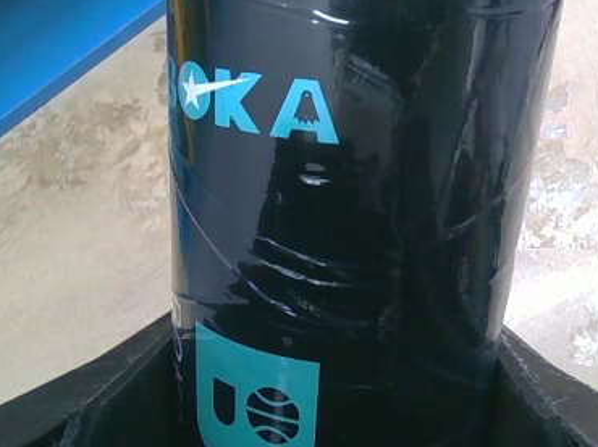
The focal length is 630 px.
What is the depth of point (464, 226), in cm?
9.0
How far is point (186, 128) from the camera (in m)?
0.093
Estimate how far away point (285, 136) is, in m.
0.083
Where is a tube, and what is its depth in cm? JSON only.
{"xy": [359, 150], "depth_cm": 8.2}
